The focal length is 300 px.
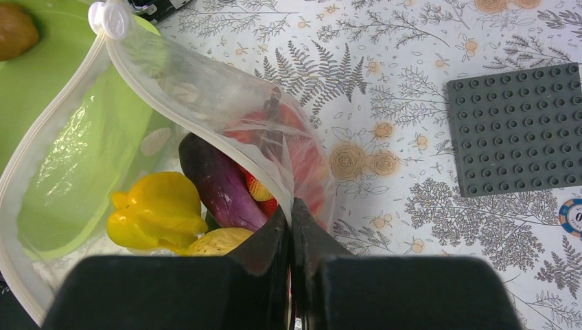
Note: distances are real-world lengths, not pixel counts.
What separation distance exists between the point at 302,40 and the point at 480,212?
291 mm

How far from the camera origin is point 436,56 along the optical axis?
1.158 feet

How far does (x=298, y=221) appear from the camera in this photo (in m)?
0.110

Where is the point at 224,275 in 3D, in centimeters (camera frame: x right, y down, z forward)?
(-0.7, 1.2, 3.2)

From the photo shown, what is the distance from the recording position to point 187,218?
20.7 cm

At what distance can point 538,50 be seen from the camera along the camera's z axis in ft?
1.112

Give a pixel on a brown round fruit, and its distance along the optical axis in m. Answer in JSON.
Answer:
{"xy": [15, 31], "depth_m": 0.389}

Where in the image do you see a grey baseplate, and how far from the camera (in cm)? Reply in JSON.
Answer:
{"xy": [522, 127], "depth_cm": 30.9}

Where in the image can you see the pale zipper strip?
(19,152)

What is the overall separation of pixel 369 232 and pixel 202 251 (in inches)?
7.78

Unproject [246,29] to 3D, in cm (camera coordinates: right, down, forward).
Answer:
(-6.2, -18.3, 39.2)

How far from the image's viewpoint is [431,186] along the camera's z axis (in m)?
0.330

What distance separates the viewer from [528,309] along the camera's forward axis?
299 mm

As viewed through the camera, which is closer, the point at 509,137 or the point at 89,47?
the point at 509,137

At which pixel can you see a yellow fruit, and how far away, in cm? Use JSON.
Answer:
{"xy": [154, 210], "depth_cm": 19.0}

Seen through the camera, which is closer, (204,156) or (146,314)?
(146,314)

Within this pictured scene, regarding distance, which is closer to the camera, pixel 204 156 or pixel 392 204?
pixel 204 156

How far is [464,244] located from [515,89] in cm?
17.3

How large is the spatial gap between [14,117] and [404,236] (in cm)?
54.3

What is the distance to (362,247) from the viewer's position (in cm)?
33.0

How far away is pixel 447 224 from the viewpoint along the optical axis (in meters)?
0.322

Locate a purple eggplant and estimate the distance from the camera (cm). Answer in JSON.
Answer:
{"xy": [216, 181], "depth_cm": 24.3}
